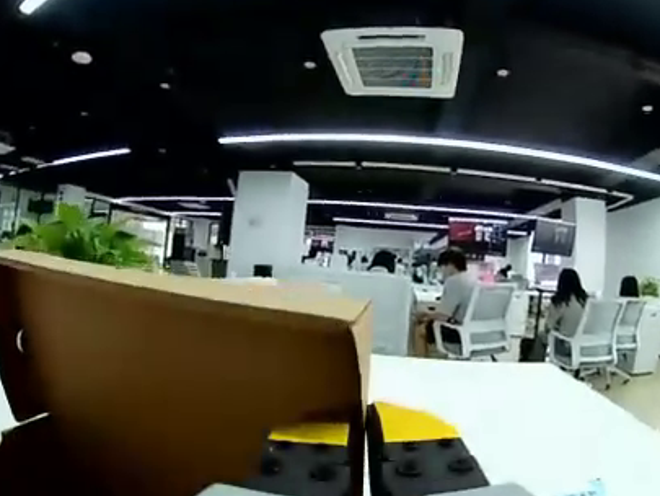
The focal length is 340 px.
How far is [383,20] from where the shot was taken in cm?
198.8

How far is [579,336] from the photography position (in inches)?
80.99

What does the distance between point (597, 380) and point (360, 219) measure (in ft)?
12.664

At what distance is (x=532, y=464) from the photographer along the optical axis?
1.134ft

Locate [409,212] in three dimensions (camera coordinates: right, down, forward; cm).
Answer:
(118.9, -52.5, 501.5)

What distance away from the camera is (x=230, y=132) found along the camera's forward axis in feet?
13.217

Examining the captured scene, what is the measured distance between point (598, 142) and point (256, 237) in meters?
5.019

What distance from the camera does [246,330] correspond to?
11.4 centimetres

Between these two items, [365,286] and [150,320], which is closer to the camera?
[150,320]

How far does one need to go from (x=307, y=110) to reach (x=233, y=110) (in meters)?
0.824

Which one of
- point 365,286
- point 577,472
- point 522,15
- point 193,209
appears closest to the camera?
point 577,472

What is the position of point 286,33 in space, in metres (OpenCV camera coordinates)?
(-0.358, -1.620, 2.225)

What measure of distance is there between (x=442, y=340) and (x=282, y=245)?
10.796 ft

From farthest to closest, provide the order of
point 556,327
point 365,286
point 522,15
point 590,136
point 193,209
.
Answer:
point 193,209 → point 590,136 → point 556,327 → point 522,15 → point 365,286

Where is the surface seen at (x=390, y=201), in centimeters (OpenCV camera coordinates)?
(90.1, -69.8, 506.6)

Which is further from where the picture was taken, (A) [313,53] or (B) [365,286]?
(A) [313,53]

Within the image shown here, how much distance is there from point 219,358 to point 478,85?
3.217 m

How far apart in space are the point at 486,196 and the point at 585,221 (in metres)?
1.906

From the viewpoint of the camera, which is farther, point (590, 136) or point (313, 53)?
point (590, 136)

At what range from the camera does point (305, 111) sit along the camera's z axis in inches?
136.80

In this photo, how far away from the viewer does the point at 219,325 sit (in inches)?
4.59

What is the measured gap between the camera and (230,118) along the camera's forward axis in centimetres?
364.9

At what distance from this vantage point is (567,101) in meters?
2.496
